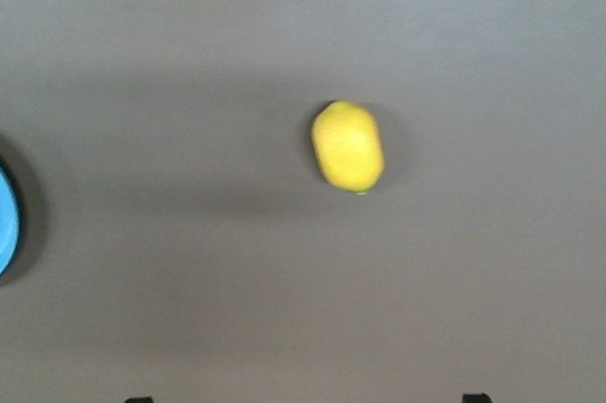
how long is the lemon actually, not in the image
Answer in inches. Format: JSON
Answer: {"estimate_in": 3.3}
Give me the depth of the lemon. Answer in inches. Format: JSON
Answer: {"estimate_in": 18.4}
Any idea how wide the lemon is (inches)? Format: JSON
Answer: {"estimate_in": 2.3}
